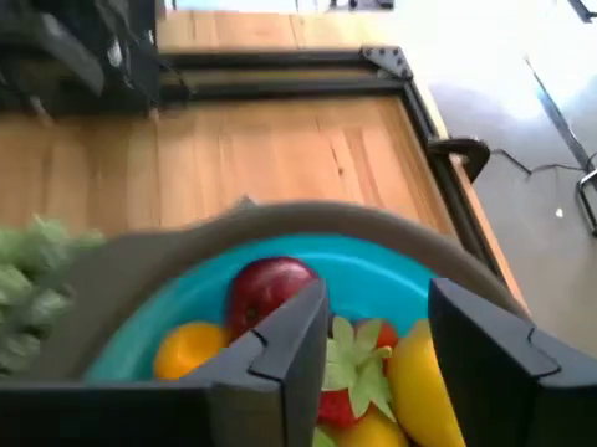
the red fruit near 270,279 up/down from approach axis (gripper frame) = down 2.1 cm
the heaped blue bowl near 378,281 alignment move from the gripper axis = right 0.5 cm and down 3.8 cm
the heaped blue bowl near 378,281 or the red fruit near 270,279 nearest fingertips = red fruit
